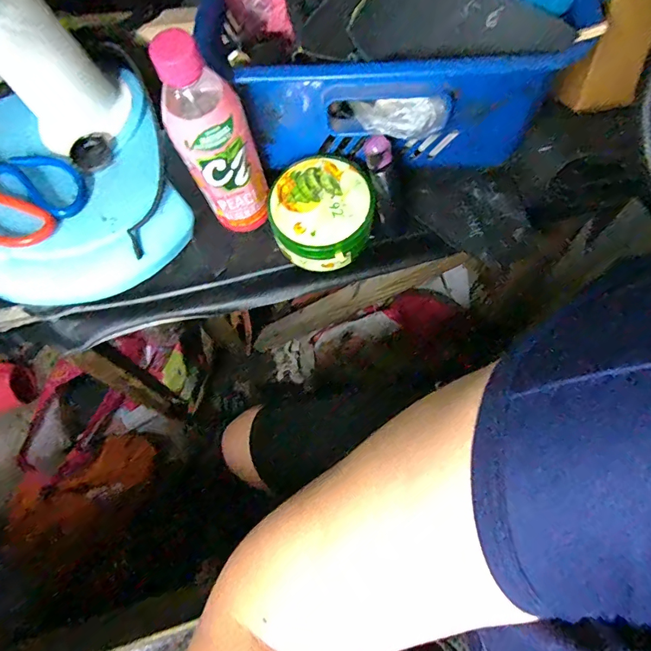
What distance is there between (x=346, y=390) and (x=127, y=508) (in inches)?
21.62

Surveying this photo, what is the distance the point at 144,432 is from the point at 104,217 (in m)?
0.679

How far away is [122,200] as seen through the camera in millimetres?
423

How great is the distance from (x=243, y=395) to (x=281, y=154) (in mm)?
752

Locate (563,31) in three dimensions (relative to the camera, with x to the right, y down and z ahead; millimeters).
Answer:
(178, -219, 321)

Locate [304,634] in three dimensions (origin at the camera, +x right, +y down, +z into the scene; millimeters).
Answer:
(-10, 144, 200)

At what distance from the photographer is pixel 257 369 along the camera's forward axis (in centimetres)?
108.6

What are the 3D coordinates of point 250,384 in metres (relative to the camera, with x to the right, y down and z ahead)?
(-0.188, 0.149, 1.084)

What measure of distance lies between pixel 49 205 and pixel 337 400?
79.4 centimetres

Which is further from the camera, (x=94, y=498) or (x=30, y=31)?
(x=94, y=498)

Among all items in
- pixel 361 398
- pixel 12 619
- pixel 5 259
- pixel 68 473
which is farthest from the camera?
pixel 361 398

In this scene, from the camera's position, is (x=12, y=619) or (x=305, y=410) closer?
(x=12, y=619)

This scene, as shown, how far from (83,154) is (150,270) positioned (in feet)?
0.455

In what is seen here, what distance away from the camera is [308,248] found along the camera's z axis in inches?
15.80

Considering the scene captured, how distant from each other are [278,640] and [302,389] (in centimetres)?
88.5

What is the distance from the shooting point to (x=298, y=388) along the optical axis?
108.8 cm

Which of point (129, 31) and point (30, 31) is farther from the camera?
point (129, 31)

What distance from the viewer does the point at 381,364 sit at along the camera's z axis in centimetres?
105.0

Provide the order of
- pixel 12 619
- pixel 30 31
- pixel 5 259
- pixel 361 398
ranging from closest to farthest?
pixel 30 31, pixel 5 259, pixel 12 619, pixel 361 398

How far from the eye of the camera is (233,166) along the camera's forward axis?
1.195 ft

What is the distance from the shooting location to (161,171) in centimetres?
42.3

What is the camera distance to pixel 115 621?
806mm

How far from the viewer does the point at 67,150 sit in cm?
43.9
